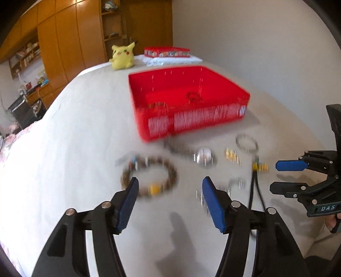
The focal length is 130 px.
How far into the scene is the yellow plush toy at x=122, y=55, counting from the camera? -> Roughly 54.2 centimetres
the red box at x=167, y=52 vs the watch at x=203, y=156, which is further away -> The red box
Compared with the spot at pixel x=122, y=142, is the spot at pixel x=154, y=244 closer to the camera? Yes or no? -> Yes
How far into the scene is the red basket at x=192, y=119, counting from the camera? -> Roughly 23.0 centimetres
Distance from camera to the spot at pixel x=136, y=77: does it exceed 80 centimetres? Yes or no? -> No
